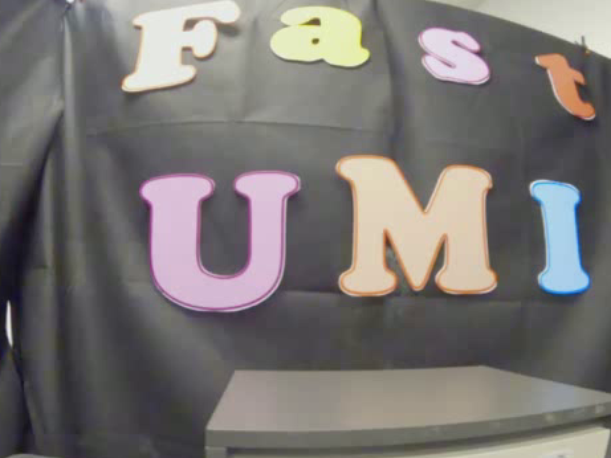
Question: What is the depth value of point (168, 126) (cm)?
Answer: From where the picture was taken, point (168, 126) is about 80.8 cm away.

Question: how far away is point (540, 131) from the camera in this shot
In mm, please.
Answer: From the viewpoint of this photo, point (540, 131) is 896 mm away.

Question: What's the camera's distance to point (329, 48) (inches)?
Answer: Relative to the camera, point (329, 48) sits at a depth of 34.9 in.

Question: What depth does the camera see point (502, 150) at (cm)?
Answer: The estimated depth of point (502, 150) from the camera is 86.3 cm.

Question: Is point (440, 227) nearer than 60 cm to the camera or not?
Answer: no

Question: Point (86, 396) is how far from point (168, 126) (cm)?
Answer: Measured point to point, point (168, 126) and point (86, 396) are 61.5 cm apart.

